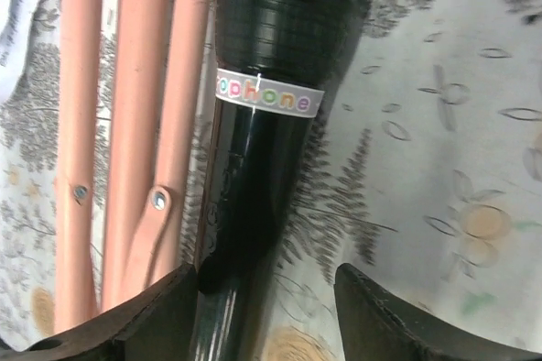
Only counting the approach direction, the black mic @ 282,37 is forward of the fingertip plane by 3.6 cm.
